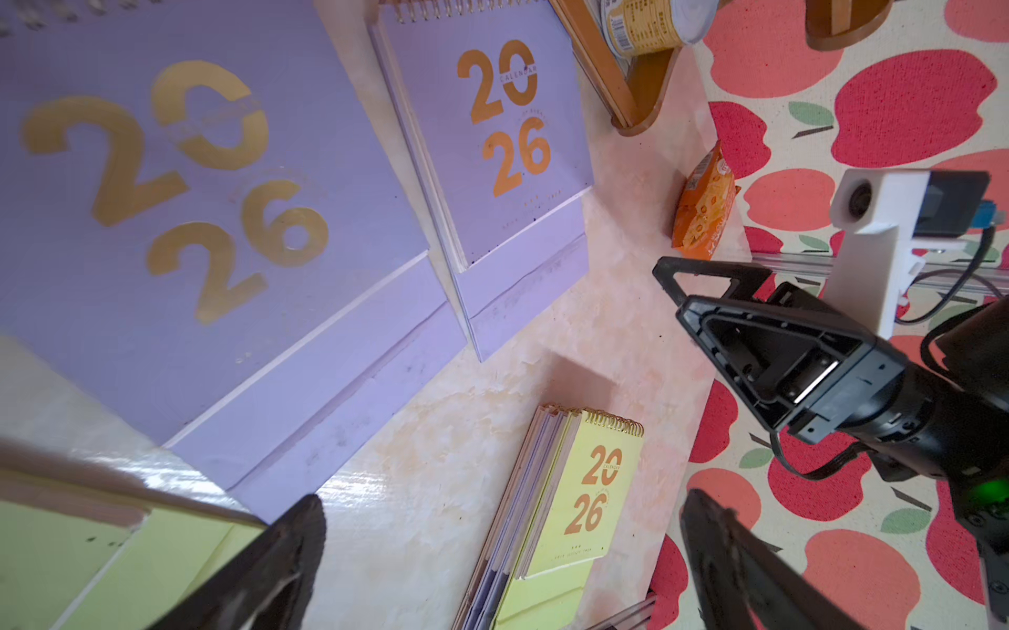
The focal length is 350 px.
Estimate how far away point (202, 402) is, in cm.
16.1
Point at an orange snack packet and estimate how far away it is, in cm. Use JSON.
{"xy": [706, 200], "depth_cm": 43.6}
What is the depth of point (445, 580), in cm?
29.7
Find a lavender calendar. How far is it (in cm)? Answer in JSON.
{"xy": [218, 281], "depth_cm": 15.7}
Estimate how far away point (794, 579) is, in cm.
6.4
